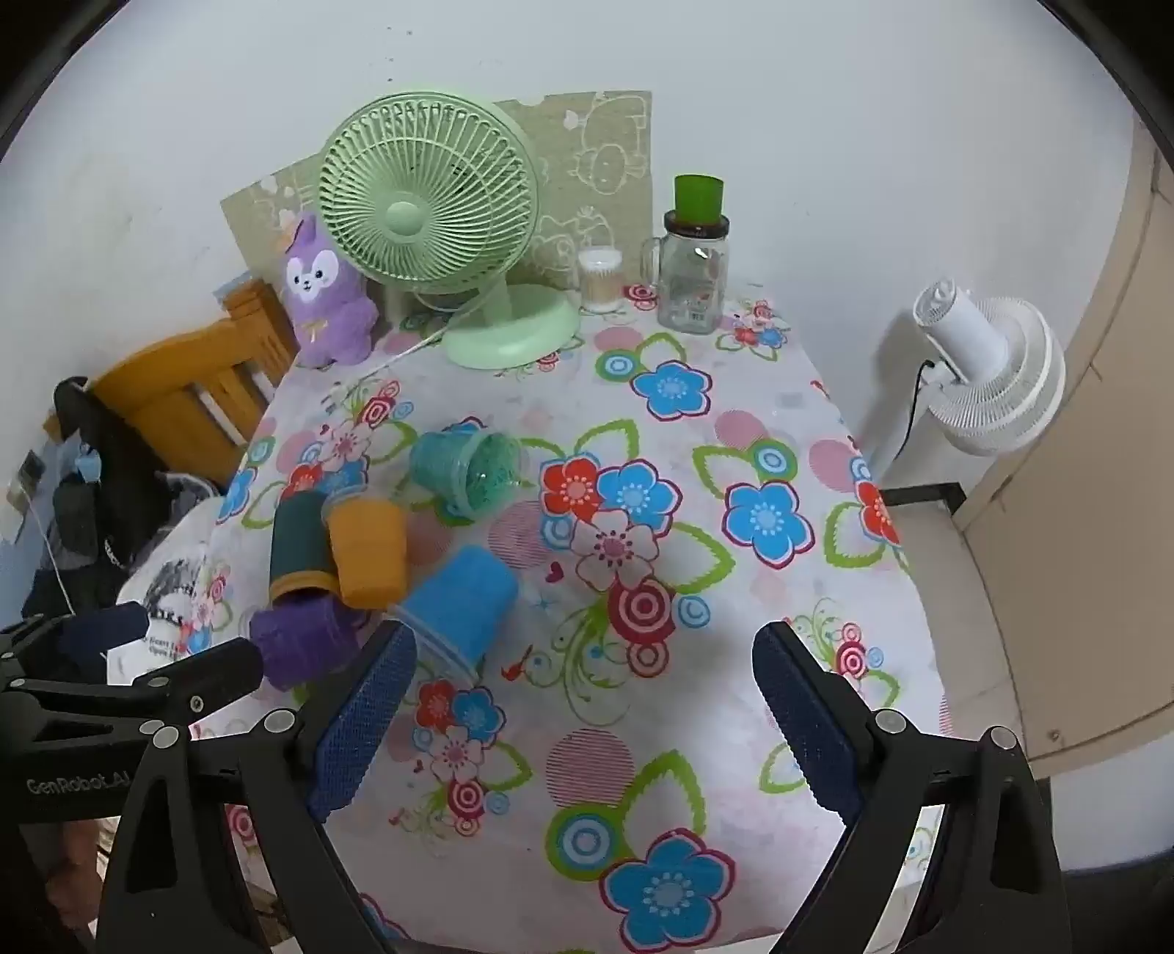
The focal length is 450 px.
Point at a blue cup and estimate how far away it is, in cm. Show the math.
Location: (458, 607)
Edges: (431, 576), (493, 639)
Span in the image = sqrt((493 - 431)**2 + (639 - 576)**2) = 88 px
Real span ~ 5.9 cm
Depth = focal length * real span / span in the image = 450 * 5.9 / 88 = 30.2 cm
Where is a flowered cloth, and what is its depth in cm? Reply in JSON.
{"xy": [617, 793], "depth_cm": 25.0}
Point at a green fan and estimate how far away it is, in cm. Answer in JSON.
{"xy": [425, 180], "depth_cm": 27.7}
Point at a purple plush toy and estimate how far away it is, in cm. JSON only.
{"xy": [332, 312], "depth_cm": 48.1}
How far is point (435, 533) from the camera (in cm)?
37.6
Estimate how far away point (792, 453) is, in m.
0.40
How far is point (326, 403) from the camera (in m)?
0.50
